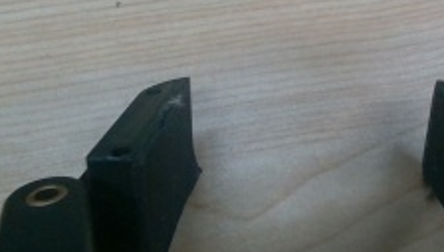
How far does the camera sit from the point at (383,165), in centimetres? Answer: Estimated at 10.3 cm.
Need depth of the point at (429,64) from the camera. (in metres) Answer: Roughly 0.112 m.
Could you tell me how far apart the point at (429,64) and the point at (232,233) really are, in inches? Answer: My estimate is 2.7 in.
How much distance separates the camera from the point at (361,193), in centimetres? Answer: 10.1 cm from the camera.
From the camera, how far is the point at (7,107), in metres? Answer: The depth is 0.118 m.
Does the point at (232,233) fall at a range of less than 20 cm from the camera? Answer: Yes.
